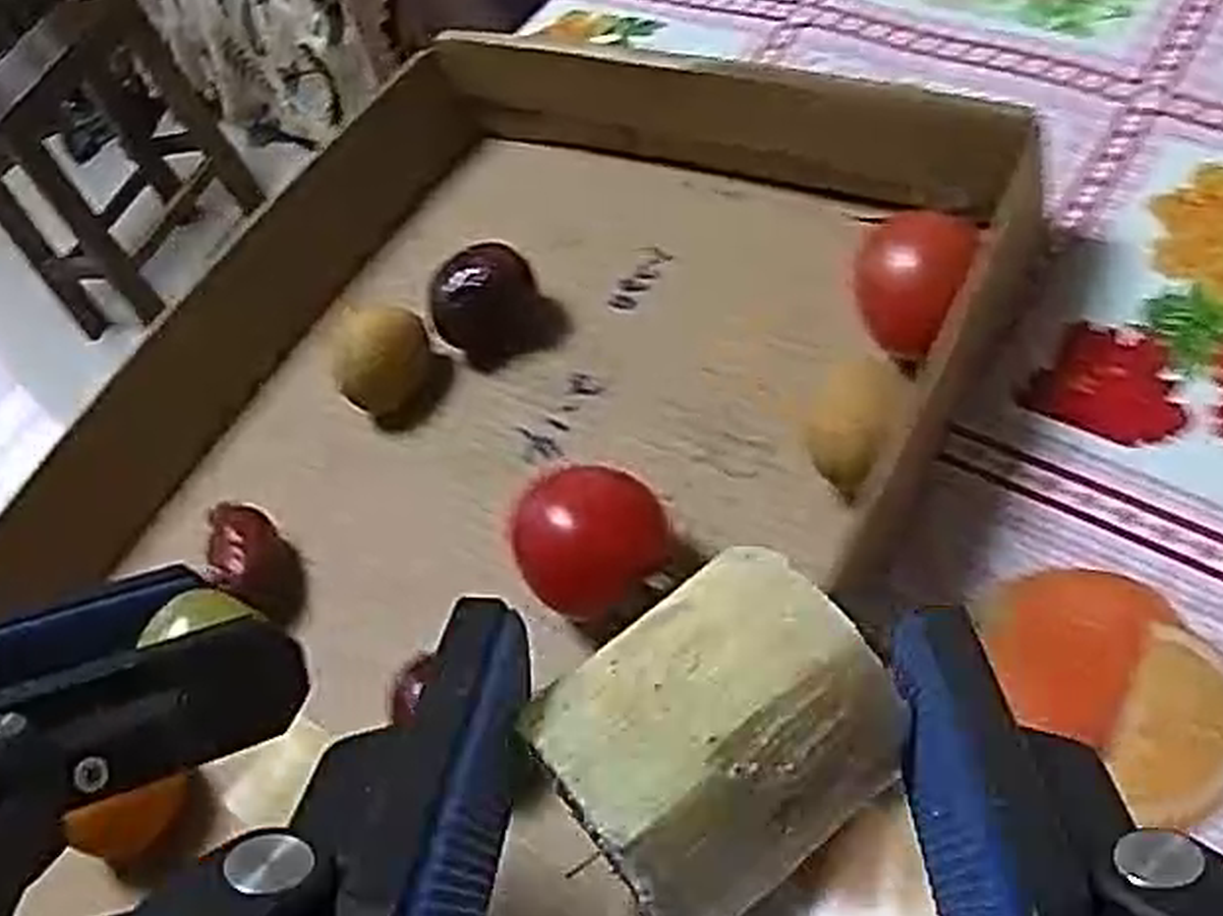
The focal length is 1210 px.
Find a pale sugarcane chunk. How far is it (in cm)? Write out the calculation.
Position in the image: (722, 765)
Edge pixels: (594, 843), (860, 633)
Size in the image = sqrt((860 - 594)^2 + (843 - 633)^2) = 339 px
Real size: about 3.1 cm
Depth = focal length * real size / size in the image = 1210 * 3.1 / 339 = 11.1 cm
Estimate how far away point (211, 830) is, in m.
0.238
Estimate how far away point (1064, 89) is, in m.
0.326
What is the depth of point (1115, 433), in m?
0.250
